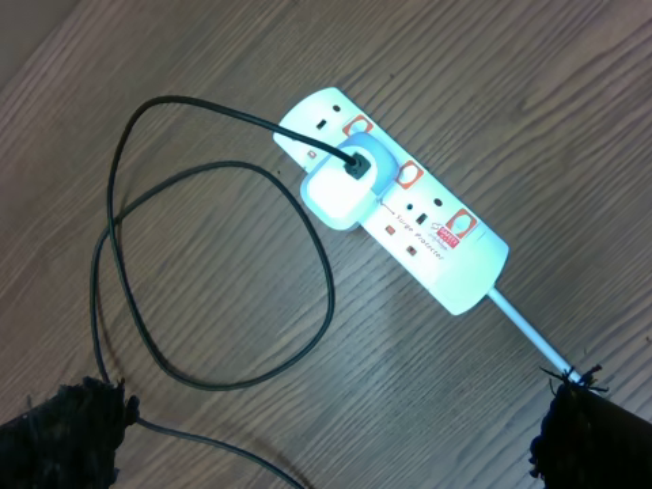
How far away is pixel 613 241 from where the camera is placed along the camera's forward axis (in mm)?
321

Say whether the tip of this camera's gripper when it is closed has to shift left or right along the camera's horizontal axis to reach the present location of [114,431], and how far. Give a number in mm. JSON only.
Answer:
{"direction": "left", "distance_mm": 47}

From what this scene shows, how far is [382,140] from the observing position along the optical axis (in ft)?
1.114

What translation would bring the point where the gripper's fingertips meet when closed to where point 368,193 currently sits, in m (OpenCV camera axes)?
(0.027, -0.070, 0.211)

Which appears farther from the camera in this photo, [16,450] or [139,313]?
[139,313]

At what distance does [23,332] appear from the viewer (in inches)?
17.17

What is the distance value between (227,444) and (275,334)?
104 millimetres

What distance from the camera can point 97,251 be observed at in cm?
41.9

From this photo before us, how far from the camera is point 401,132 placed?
359mm

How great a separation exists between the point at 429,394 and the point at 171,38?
389 mm

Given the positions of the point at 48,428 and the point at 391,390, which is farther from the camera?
the point at 391,390

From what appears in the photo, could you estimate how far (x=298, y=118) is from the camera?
35.2cm

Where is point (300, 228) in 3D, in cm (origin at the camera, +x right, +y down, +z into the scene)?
(-2.1, -1.3, 37.6)

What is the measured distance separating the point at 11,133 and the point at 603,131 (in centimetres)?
54.1

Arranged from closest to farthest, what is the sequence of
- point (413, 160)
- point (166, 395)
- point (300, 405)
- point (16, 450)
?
point (16, 450), point (413, 160), point (300, 405), point (166, 395)

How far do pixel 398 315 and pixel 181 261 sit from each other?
0.198m

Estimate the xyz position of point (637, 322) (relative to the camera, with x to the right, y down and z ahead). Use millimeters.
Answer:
(230, 58, 315)

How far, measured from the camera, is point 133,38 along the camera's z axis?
420mm

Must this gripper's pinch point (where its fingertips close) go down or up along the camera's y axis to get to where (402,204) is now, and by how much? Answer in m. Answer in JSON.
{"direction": "up", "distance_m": 0.065}

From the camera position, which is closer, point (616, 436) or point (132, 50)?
point (616, 436)

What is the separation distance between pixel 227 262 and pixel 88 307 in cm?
14.7

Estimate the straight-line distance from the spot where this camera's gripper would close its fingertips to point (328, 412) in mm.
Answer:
289

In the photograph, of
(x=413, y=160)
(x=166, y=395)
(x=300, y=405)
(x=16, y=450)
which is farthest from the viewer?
(x=166, y=395)

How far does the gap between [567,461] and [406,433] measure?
0.285 m

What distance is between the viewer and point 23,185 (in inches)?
17.43

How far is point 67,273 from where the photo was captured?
1.402 ft

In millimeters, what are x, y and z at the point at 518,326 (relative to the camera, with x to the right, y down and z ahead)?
(145, 62, 328)
